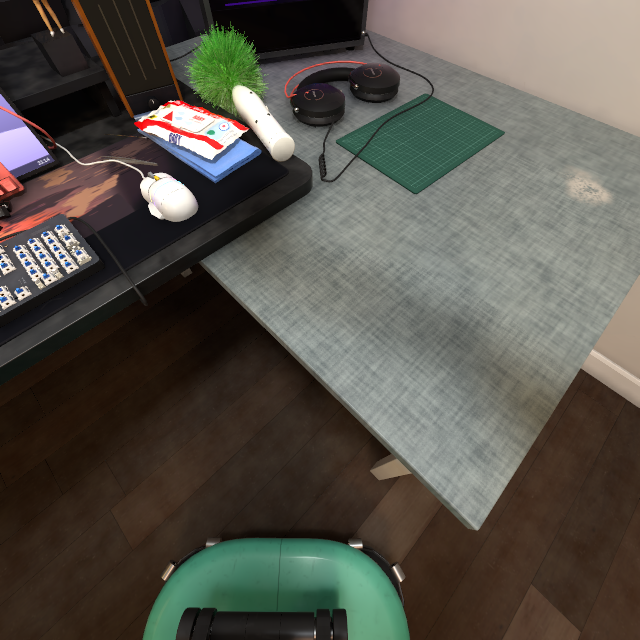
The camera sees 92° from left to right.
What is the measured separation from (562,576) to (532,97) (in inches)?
50.11

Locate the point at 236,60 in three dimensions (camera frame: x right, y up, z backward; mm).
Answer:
(-166, 515, -614)

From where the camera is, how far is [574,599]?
843 millimetres

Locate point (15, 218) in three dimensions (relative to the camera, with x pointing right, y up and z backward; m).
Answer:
(-0.484, 0.161, -0.491)

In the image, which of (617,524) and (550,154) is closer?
(550,154)

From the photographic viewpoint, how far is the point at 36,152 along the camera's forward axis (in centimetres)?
52.4

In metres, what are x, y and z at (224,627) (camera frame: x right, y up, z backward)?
(-0.146, -0.469, -0.471)

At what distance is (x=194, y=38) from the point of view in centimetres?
89.5

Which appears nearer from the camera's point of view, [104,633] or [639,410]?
[104,633]

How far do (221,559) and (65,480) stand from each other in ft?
2.174

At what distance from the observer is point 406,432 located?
0.365m

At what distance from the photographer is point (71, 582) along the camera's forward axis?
85.5 cm

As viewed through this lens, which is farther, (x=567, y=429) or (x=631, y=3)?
(x=567, y=429)

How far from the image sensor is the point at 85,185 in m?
0.531

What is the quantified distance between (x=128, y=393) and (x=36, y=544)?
463 millimetres

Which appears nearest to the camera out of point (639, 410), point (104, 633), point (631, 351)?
point (104, 633)

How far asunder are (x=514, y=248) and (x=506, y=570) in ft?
3.040

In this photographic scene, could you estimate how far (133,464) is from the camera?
1.000 meters

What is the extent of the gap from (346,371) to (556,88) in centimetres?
90.0

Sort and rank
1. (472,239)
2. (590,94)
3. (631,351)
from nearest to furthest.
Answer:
(472,239) < (590,94) < (631,351)

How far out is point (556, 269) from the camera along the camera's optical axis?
486 mm

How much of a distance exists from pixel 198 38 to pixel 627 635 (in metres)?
2.010

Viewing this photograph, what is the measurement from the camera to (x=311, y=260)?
0.492 m
